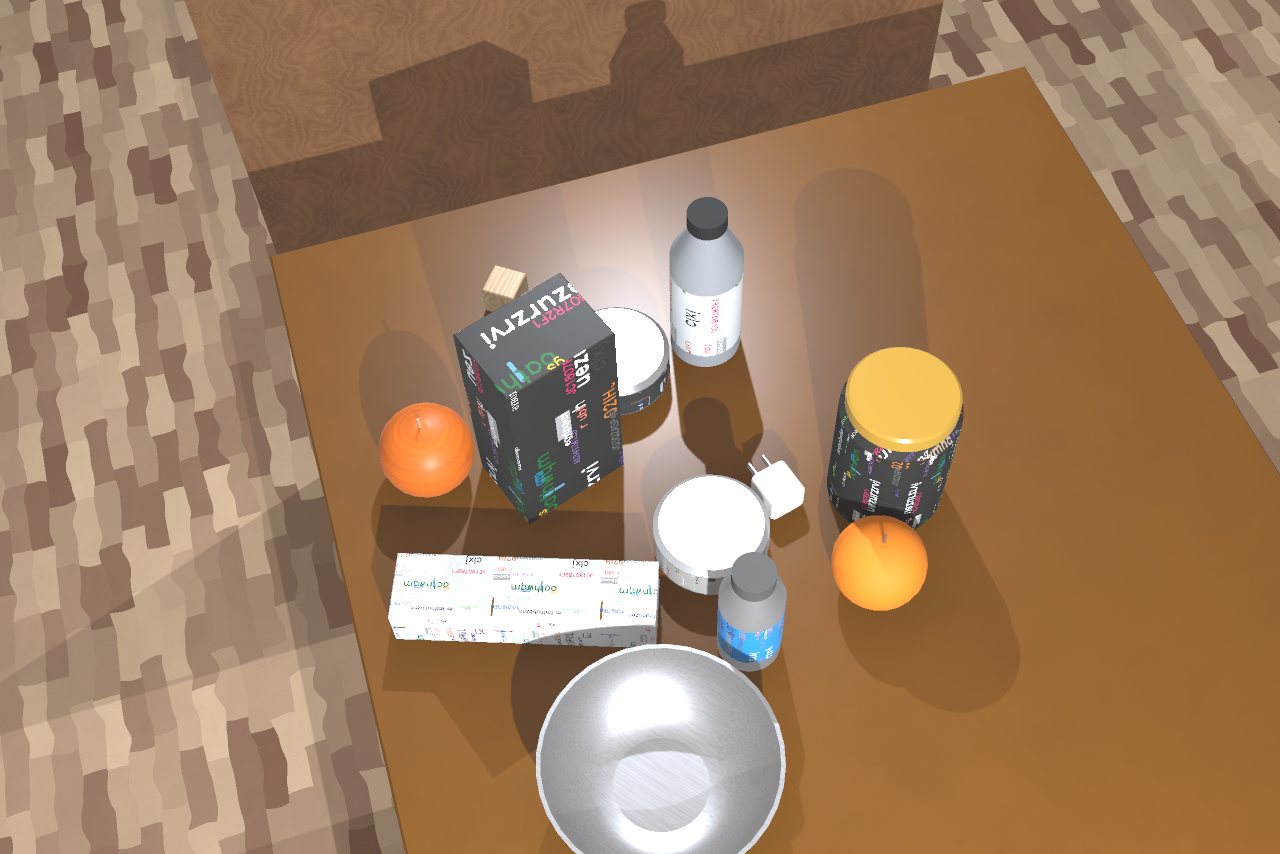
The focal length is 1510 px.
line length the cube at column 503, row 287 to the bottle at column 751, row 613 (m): 0.4
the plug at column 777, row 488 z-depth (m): 1.1
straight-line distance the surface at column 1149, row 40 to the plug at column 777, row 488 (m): 1.5
